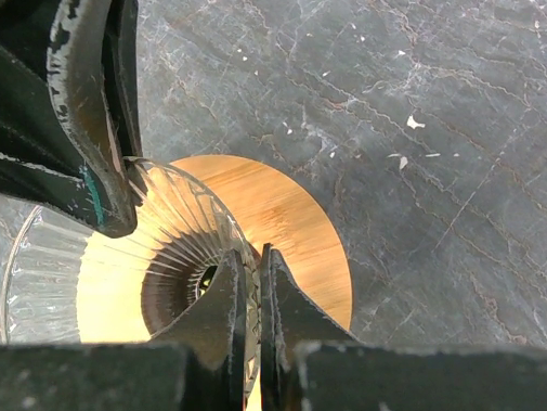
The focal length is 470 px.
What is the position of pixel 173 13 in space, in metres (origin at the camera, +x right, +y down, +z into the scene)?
(-0.071, -0.136, 0.329)

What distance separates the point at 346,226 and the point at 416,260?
0.045 m

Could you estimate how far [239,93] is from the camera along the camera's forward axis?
1.015 ft

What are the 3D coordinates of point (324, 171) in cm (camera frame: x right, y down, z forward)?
(3.1, -2.1, 29.0)

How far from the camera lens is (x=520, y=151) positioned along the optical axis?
0.883 feet

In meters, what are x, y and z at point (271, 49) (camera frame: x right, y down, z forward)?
(-0.002, -0.103, 0.310)

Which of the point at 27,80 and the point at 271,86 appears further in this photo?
the point at 271,86

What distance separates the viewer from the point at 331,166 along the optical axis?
11.39 inches

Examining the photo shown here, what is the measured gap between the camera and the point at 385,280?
272 mm

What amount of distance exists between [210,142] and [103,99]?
0.198 meters

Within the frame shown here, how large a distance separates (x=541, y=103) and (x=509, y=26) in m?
0.051

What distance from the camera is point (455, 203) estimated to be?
27.2 centimetres

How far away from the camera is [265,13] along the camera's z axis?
31.5cm

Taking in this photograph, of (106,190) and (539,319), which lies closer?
(106,190)

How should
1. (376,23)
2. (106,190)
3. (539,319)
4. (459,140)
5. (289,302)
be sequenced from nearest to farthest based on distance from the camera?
(289,302)
(106,190)
(539,319)
(459,140)
(376,23)

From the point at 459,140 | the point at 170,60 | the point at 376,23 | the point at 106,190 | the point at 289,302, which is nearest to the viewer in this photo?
the point at 289,302

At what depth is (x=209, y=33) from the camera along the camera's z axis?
1.055ft

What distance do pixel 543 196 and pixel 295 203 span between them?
15.8 cm

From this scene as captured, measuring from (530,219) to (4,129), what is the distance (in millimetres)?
257

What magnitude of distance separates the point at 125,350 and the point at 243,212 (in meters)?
0.162

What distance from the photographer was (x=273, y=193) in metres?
0.194

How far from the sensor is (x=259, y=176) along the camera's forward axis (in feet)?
0.646
